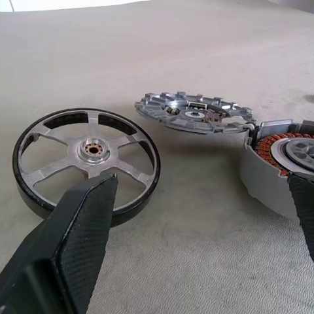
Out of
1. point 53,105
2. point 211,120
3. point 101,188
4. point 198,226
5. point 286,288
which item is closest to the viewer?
point 101,188

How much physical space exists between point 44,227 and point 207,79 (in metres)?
0.277

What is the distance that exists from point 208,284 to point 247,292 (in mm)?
19

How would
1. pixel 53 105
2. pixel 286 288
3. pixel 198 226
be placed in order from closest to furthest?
pixel 286 288, pixel 198 226, pixel 53 105

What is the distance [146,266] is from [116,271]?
1.5 cm

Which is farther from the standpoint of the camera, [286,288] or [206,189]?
[206,189]

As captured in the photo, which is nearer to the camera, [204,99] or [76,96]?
[204,99]

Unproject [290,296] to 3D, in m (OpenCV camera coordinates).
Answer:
(0.063, 0.066, 0.115)

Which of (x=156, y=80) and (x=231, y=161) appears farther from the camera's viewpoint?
(x=156, y=80)

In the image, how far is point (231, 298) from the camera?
0.378 ft

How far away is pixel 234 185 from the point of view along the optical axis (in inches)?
6.67

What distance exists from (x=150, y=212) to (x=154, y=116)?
0.070 metres

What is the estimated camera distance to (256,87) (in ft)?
0.949

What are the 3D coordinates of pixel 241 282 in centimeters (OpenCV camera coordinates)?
(4.1, 6.1, 12.1)

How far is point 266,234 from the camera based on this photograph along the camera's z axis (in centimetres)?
14.2

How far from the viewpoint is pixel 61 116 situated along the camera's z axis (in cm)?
17.1

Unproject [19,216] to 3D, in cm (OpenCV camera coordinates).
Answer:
(-8.1, 3.5, 15.5)

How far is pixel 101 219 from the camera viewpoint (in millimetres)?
86

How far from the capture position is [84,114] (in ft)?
0.581

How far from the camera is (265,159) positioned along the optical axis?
0.147m

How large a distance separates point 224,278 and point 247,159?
0.227ft

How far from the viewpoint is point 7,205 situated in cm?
16.1
